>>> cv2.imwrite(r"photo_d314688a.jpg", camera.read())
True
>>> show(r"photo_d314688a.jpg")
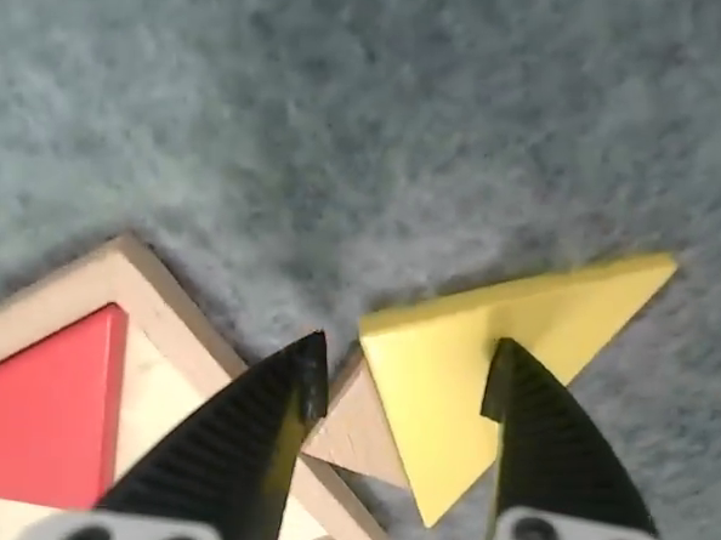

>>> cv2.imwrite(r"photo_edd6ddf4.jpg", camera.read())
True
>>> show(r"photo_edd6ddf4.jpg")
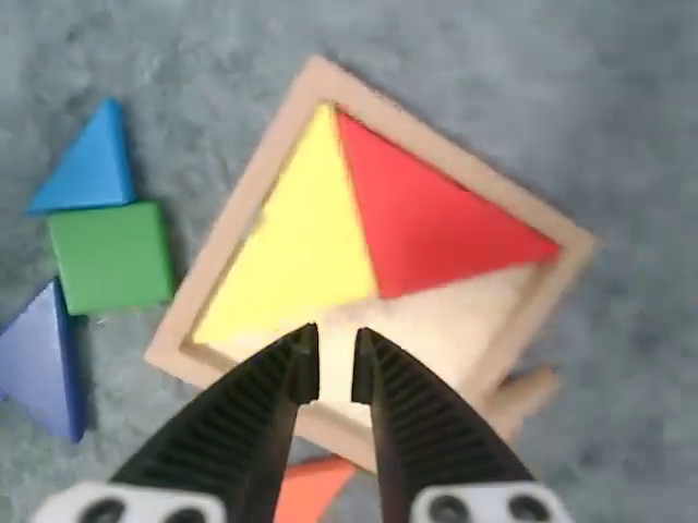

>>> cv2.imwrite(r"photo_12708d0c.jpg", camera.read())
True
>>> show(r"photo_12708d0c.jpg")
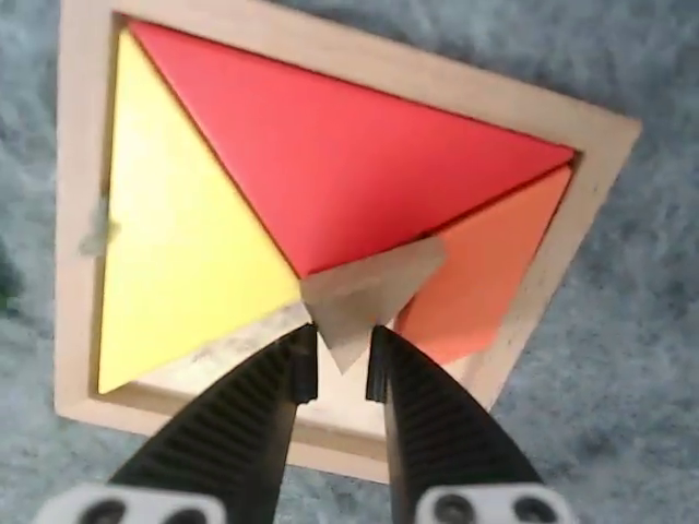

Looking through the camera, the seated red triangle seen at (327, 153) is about 10.8 cm away.
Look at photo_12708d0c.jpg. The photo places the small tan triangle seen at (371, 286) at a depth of 11.4 cm.
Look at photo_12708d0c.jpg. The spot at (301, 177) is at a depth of 11.0 cm.
